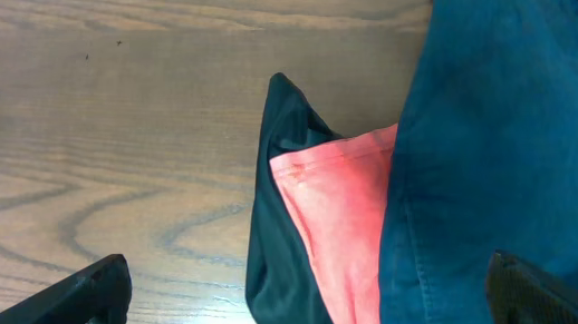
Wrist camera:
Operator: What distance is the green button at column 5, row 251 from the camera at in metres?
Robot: Not in frame
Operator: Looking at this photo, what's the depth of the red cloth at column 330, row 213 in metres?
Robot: About 0.306 m
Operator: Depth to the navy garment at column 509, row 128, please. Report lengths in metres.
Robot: About 0.269 m
